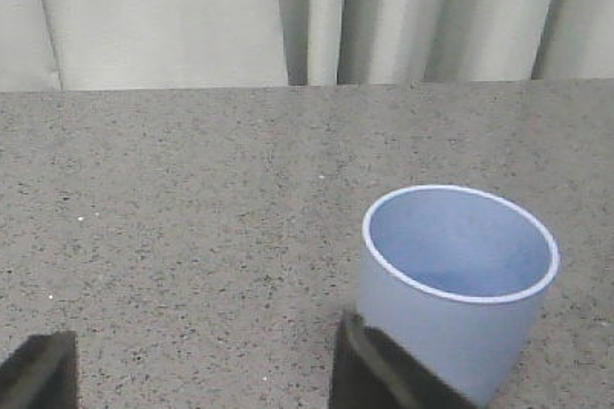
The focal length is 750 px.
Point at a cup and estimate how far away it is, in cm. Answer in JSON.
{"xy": [461, 264], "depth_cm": 36.4}
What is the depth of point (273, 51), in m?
0.64
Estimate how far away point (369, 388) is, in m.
0.10
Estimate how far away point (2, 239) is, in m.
0.48
